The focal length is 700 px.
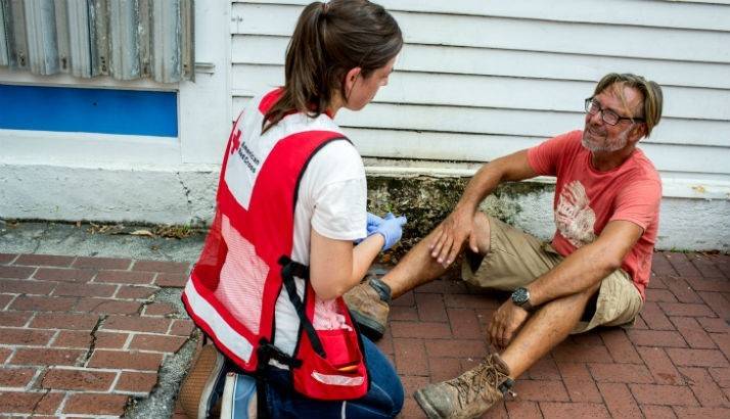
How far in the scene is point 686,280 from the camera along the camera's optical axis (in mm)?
4086

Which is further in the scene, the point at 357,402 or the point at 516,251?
the point at 516,251

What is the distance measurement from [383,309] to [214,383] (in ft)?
3.76

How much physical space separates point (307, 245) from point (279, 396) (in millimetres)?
549

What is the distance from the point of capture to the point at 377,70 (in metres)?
2.01

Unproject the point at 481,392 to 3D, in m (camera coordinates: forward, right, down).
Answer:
(2.79, 0.46, 0.73)

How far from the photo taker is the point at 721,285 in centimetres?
405

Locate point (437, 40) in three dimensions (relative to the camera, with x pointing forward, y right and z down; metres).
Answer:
(3.87, 0.40, -0.93)

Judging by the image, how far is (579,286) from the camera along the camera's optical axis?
2.95 meters

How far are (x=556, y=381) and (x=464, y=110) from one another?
164 cm

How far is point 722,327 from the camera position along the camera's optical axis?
365 cm

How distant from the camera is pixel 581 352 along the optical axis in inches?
132

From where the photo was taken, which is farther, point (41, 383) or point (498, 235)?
point (498, 235)

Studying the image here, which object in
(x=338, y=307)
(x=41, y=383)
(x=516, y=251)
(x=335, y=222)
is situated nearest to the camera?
(x=335, y=222)

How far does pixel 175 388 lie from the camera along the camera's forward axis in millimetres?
2869

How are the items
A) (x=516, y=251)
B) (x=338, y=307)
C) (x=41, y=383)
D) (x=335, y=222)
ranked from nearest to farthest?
(x=335, y=222), (x=338, y=307), (x=41, y=383), (x=516, y=251)

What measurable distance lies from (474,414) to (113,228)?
2.42m

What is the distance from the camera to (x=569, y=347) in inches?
133

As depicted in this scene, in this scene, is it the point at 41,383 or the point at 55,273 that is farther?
the point at 55,273

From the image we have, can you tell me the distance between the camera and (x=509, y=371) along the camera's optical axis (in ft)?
9.34

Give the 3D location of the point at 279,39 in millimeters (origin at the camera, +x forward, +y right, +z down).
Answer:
(3822, -465, -927)

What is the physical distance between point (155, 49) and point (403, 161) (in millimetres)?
1509

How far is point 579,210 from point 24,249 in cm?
291
